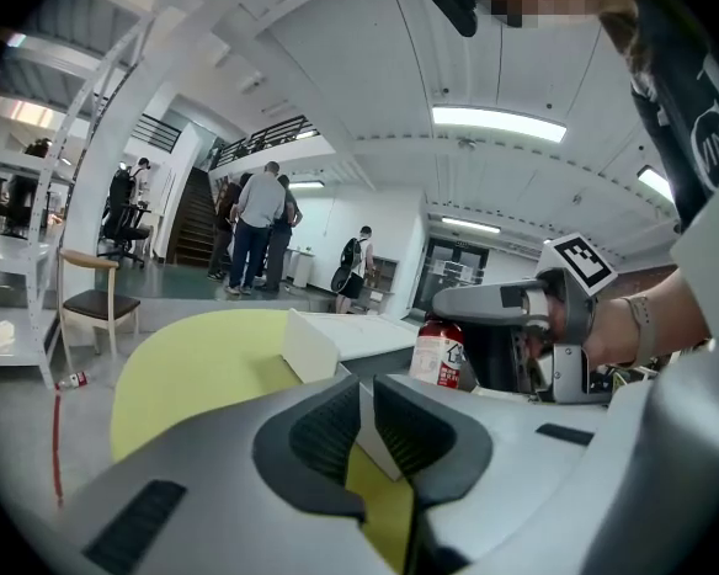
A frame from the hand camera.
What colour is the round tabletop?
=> The round tabletop is yellow-green.
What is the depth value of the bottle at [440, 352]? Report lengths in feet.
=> About 0.4 ft
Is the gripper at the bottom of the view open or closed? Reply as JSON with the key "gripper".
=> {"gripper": "open"}
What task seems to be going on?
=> Handling a bottle with hand-held grippers
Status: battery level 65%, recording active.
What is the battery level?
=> 65%
